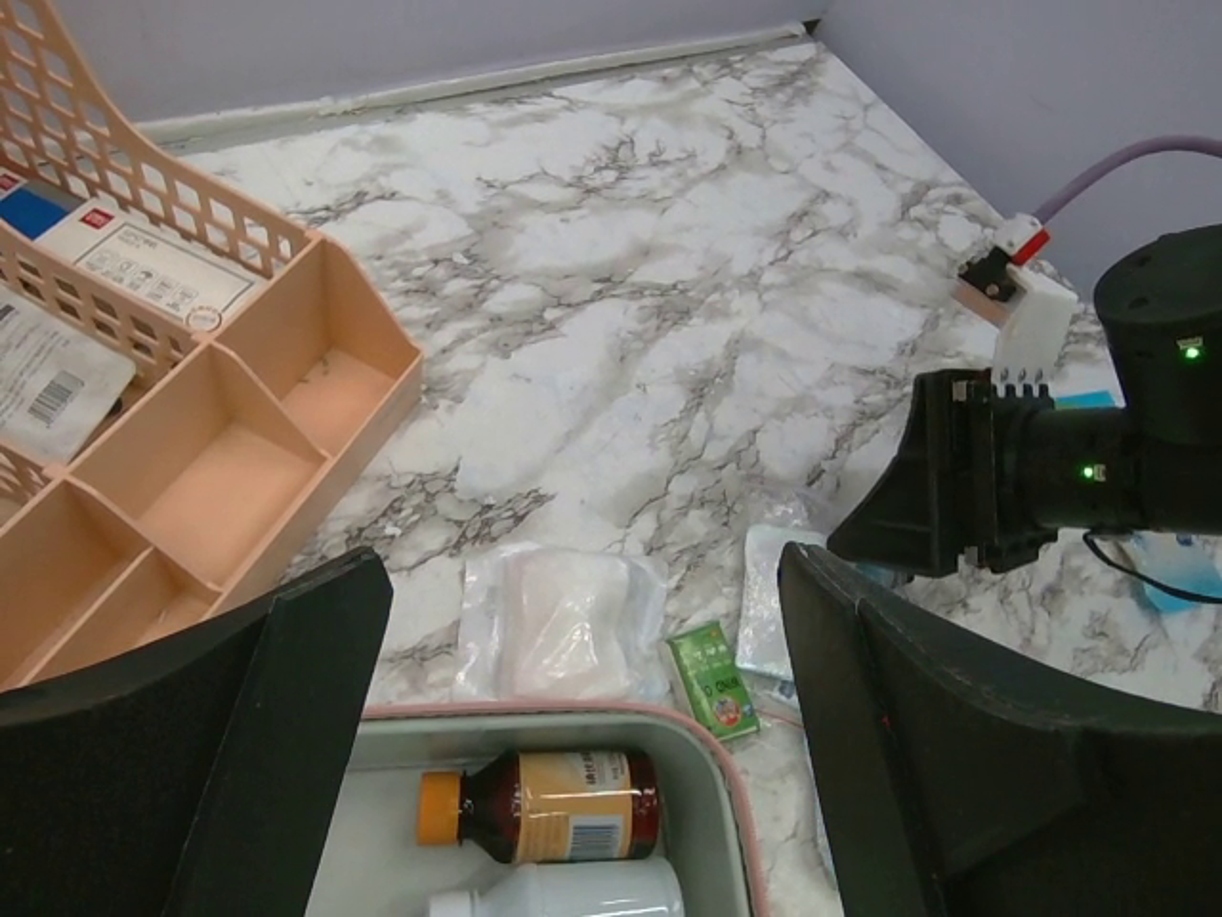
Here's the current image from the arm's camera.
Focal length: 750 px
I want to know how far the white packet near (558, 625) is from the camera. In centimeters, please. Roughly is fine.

About 37 cm from the camera.

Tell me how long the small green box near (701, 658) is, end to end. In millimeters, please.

I'd say 55 mm.

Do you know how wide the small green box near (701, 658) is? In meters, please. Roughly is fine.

0.03 m, roughly.

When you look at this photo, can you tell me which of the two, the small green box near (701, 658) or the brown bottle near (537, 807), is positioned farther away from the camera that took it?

The small green box is deeper.

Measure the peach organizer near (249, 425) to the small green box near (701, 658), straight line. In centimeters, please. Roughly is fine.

approx 26 cm

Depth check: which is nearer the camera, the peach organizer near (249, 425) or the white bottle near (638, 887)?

That would be the white bottle.

